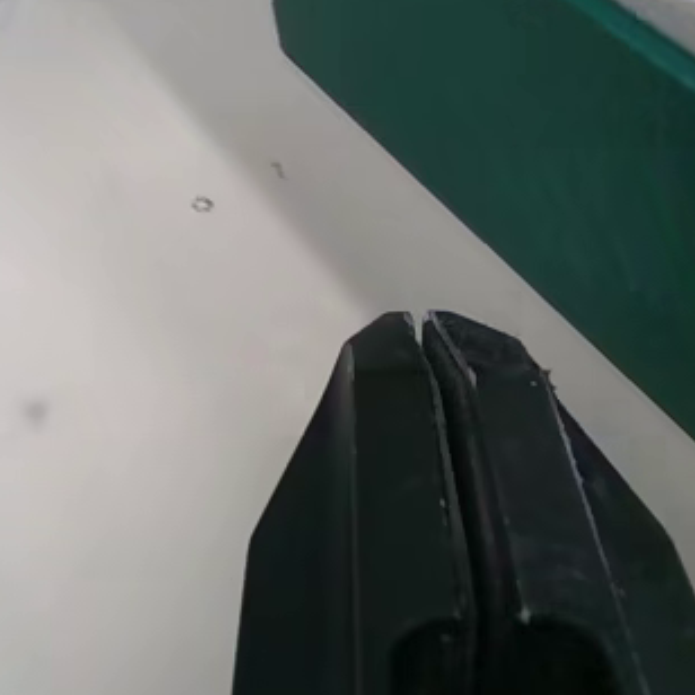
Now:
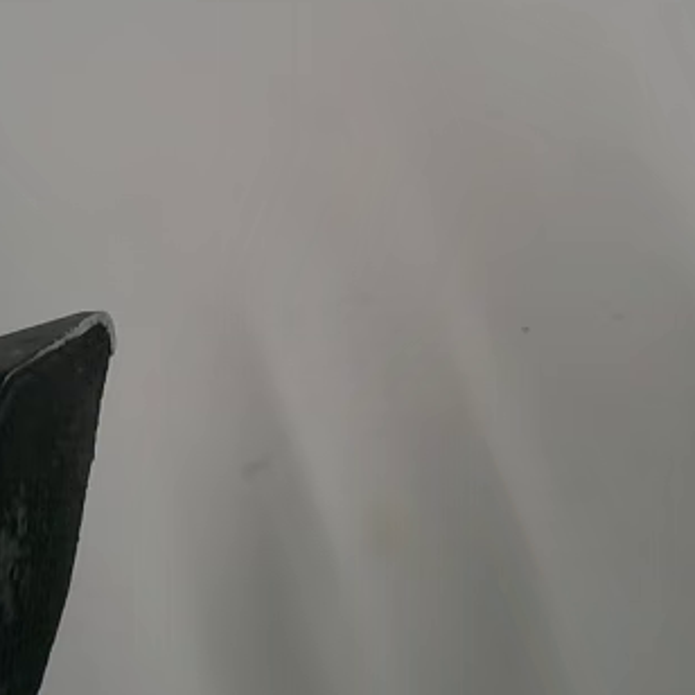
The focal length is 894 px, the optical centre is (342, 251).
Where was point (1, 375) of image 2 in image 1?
on the gripper
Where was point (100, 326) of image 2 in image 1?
on the gripper
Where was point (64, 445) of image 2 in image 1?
on the gripper
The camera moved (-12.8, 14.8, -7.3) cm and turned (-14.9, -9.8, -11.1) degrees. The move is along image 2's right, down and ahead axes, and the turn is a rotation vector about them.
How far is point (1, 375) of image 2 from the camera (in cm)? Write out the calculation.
In image 1: it moves with the camera, so can't triangulate
Depth by eye ≈ 7.3 cm
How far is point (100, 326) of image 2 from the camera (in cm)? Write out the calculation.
In image 1: it moves with the camera, so can't triangulate
Depth by eye ≈ 9.8 cm
